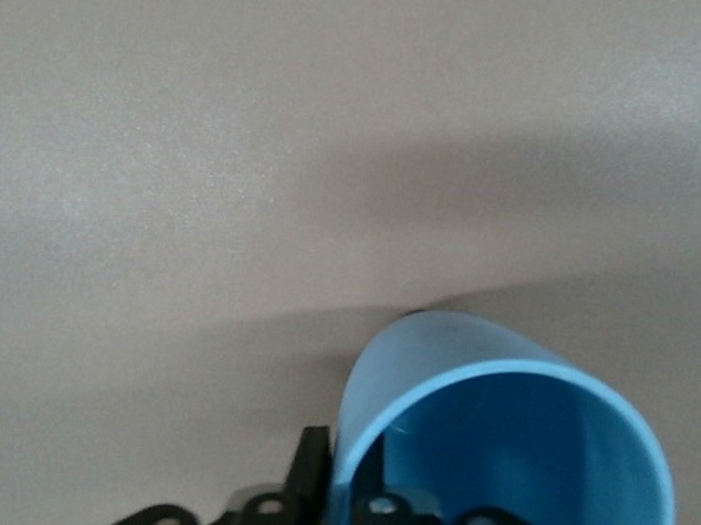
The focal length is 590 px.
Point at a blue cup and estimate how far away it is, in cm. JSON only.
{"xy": [487, 420], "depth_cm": 21.9}
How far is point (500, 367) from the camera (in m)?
0.13
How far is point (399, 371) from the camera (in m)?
0.14
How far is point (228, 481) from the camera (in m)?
0.23
